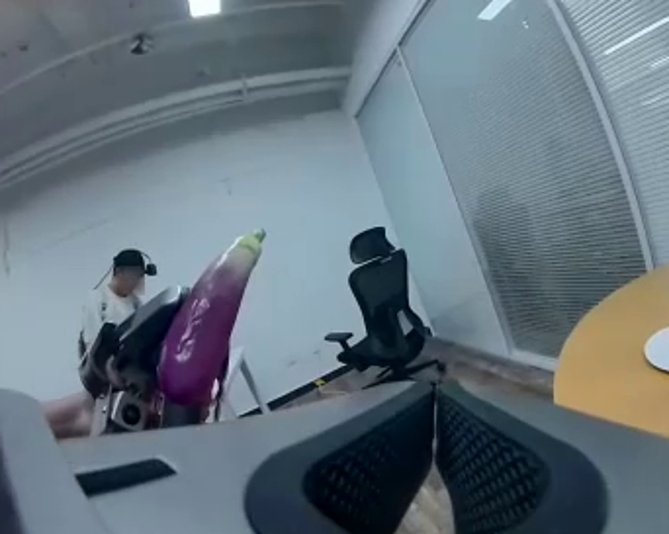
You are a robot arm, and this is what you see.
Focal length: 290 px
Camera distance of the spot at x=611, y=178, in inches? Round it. 30 inches
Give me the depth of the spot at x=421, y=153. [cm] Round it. 200 centimetres
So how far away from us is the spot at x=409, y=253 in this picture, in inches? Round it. 112 inches
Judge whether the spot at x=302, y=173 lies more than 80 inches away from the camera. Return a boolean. True
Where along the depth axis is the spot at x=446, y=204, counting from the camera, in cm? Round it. 192 centimetres
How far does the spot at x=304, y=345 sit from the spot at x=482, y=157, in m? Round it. 2.39 metres
